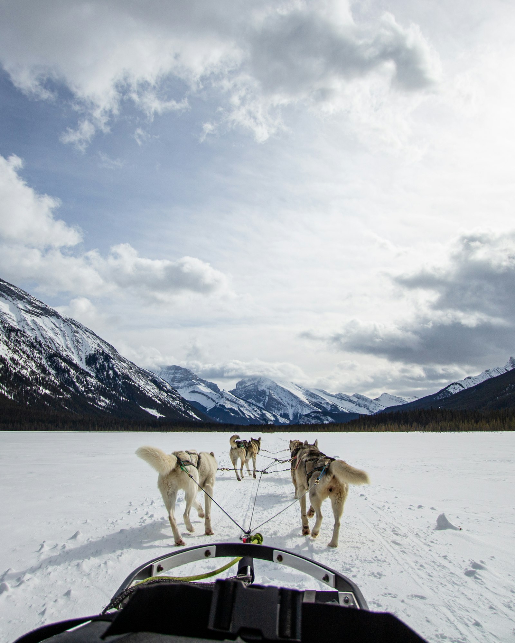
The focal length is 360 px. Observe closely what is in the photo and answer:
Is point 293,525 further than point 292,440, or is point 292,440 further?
point 292,440

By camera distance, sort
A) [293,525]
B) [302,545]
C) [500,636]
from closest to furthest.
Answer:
[500,636] → [302,545] → [293,525]

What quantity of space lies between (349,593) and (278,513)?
20.2ft

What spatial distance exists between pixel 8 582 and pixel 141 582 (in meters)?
4.13

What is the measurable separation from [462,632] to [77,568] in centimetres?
480

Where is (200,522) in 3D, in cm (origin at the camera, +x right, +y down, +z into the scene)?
(-119, 423, 757)

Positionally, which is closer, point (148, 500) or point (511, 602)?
point (511, 602)

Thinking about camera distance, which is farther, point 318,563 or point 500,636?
point 500,636

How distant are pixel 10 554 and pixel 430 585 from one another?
6.11m

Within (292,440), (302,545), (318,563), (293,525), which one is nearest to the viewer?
(318,563)

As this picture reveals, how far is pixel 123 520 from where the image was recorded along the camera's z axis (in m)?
7.52

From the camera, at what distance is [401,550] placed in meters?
5.73

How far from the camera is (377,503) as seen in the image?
9.19 meters

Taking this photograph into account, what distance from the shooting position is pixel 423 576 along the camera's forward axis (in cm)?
470

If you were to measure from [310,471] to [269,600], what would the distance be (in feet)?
20.5

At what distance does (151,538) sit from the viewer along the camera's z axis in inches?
253

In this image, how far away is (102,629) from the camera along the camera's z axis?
1.29m

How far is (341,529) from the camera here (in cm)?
704

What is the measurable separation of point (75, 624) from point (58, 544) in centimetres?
612

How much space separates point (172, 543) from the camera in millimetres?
6109

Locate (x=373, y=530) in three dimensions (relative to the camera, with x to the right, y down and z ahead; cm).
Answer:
(219, 396, 679)

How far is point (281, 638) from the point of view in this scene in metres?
1.08

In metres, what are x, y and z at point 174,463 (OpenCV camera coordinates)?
(-1.48, 2.53, 6.41)
